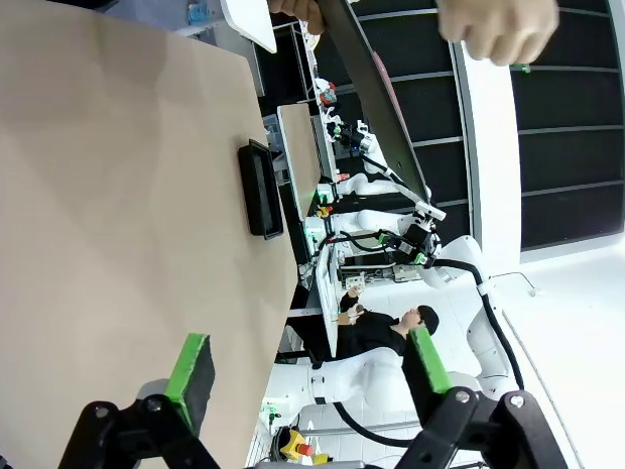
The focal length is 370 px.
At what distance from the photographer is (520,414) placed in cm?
8.5

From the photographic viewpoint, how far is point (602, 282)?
354.8 centimetres

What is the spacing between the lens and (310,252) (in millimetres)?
2030

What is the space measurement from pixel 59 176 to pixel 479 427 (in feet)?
0.98

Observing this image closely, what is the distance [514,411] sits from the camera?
0.284 ft

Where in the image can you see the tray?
(262, 189)

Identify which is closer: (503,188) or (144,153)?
(144,153)

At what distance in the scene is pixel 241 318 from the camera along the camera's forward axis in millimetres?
557

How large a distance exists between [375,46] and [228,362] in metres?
4.50

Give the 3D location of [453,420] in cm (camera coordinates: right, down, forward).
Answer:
(3.9, 5.2, 8.8)

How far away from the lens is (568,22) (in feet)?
10.65

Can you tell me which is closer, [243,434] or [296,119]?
[243,434]

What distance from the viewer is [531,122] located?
3.88m

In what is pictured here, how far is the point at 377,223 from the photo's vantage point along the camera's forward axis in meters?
2.04

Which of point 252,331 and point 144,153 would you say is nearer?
point 144,153

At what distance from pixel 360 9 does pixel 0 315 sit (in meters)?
4.75

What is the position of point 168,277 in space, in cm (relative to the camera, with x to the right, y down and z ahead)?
(-15.5, 4.7, 37.3)

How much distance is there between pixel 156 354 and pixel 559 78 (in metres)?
5.07
